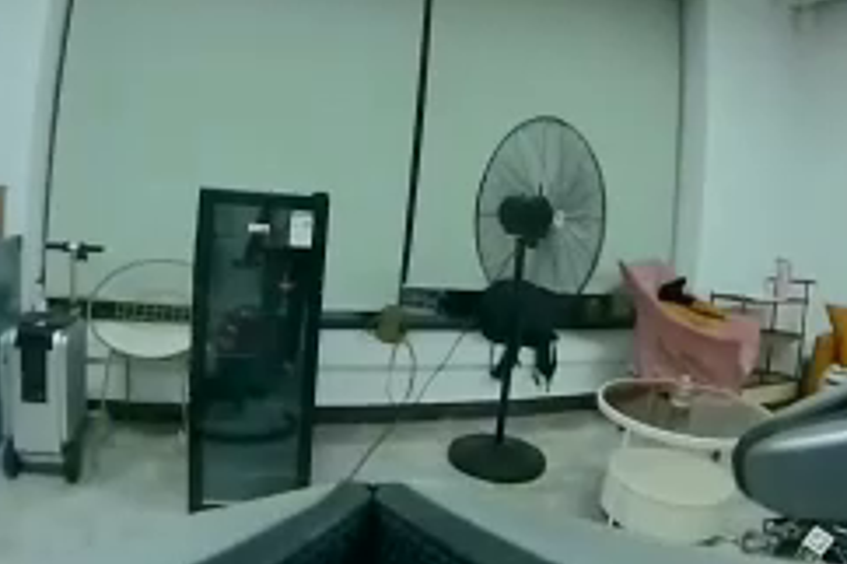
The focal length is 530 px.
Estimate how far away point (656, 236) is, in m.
3.094
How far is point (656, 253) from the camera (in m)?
3.099
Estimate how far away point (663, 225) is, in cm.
310.0
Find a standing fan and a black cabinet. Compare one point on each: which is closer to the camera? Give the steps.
Standing fan: at (533, 218), depth: about 205.5 cm
Black cabinet: at (260, 338), depth: about 154.8 cm
Comparison: 154.8 < 205.5
Closer to the camera: black cabinet
